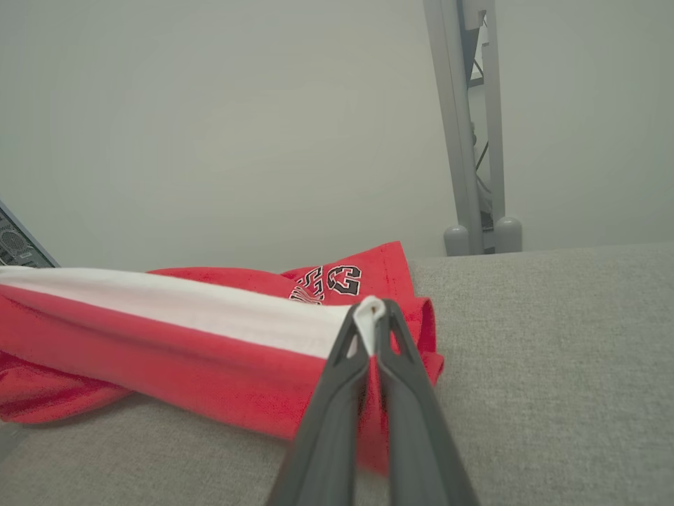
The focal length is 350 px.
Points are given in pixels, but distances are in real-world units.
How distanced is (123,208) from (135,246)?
9.5 cm

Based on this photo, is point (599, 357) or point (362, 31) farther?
point (362, 31)

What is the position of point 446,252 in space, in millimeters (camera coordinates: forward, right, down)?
(572, 185, -1)

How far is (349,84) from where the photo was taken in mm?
479

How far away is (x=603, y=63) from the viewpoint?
37.4 cm

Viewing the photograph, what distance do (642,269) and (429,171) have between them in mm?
348

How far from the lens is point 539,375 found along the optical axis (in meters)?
0.150

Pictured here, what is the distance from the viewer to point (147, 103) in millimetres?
592

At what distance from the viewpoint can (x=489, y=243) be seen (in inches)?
21.50

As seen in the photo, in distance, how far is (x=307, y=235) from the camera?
0.640 meters

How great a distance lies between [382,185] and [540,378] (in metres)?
0.426

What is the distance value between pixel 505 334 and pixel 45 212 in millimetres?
996

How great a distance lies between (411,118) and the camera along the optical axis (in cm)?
47.7

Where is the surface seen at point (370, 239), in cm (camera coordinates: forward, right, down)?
(60.2, 5.8, -2.4)

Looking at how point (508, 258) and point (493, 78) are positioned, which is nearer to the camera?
point (508, 258)

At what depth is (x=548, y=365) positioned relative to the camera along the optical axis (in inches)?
6.01

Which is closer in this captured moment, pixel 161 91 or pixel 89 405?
pixel 89 405
